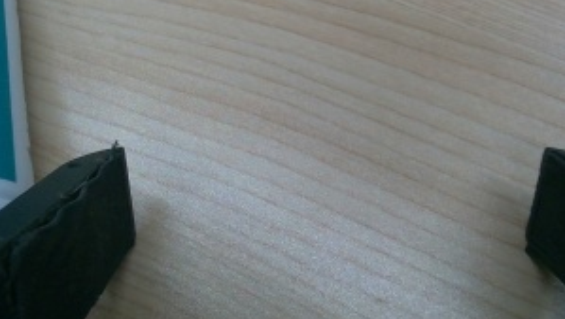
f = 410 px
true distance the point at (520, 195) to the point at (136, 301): 0.094 metres
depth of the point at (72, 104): 0.113 metres
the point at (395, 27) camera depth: 0.121 metres
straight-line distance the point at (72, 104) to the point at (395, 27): 0.096 metres
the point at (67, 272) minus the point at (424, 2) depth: -0.059 metres
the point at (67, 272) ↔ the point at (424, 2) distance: 0.119 metres
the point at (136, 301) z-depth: 0.093 metres
